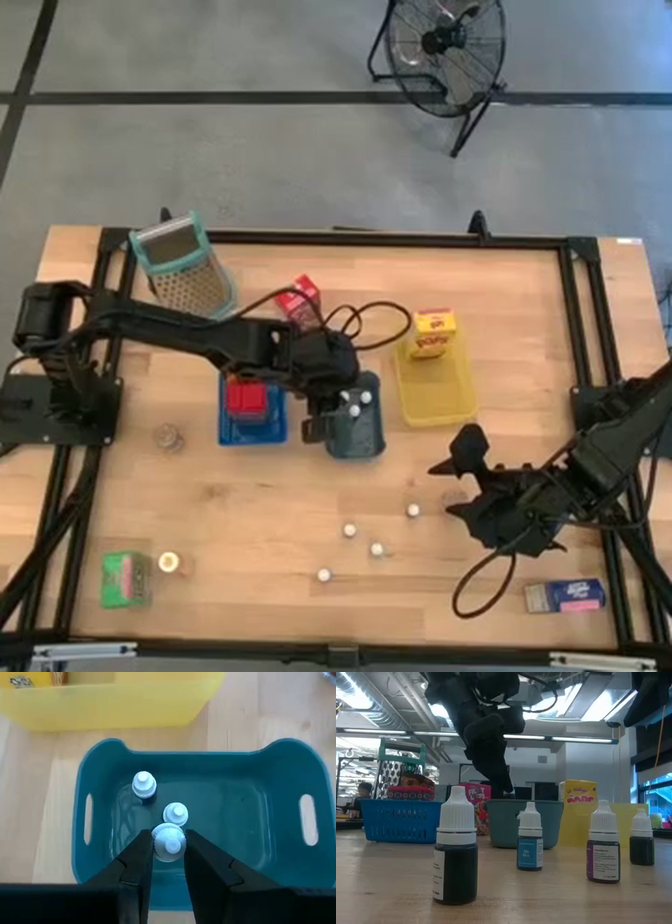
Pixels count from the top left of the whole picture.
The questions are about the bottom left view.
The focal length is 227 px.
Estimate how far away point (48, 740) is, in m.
0.212
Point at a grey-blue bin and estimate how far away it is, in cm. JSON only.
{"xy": [206, 770], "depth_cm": 18.6}
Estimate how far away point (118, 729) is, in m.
0.212
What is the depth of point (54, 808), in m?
0.199
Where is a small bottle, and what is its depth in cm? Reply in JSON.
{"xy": [169, 842], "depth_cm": 9.5}
